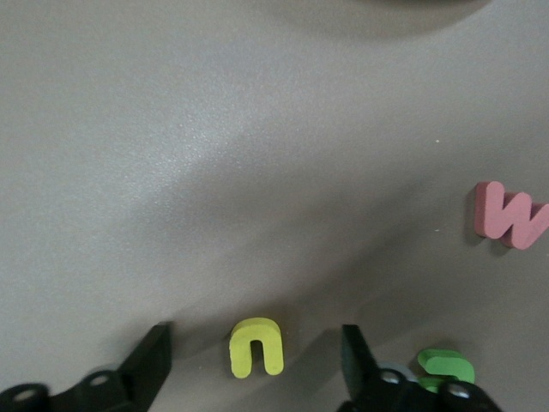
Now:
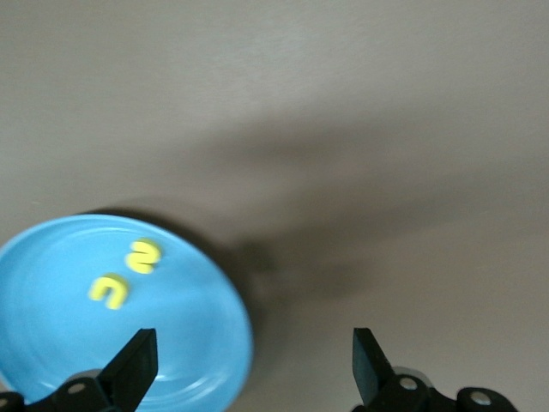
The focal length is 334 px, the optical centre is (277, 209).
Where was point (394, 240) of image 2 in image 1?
out of view
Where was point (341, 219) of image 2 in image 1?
out of view
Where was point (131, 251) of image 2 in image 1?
out of view
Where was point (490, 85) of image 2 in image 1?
[33, 193]
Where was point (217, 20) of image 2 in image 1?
out of view
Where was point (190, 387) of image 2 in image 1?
out of view
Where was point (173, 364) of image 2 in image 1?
out of view
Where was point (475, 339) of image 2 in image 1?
out of view
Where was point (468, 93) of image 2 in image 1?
[8, 214]
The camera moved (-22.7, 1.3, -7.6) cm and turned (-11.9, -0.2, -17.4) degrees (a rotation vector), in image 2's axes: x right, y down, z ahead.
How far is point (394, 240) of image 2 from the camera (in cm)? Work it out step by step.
Same point in image 1: out of view, so can't triangulate
Estimated depth ≈ 24.1 cm
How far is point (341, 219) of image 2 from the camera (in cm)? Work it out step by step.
Same point in image 1: out of view, so can't triangulate
Estimated depth ≈ 23.7 cm
